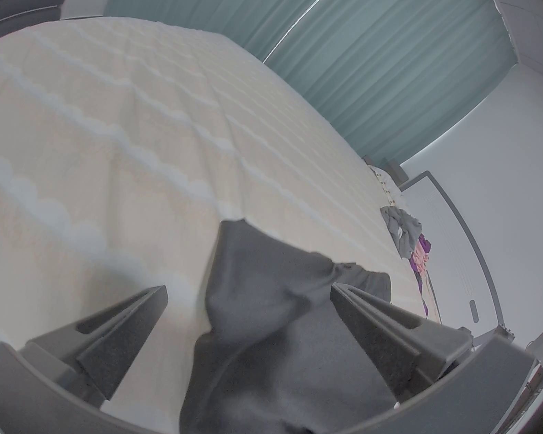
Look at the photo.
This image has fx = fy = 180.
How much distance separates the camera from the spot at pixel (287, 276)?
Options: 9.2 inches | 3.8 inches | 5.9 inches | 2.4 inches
5.9 inches
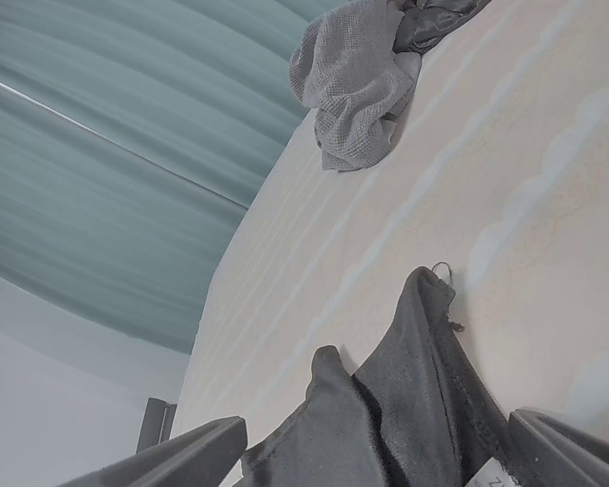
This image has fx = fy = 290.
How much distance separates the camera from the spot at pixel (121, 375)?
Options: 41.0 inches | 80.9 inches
80.9 inches
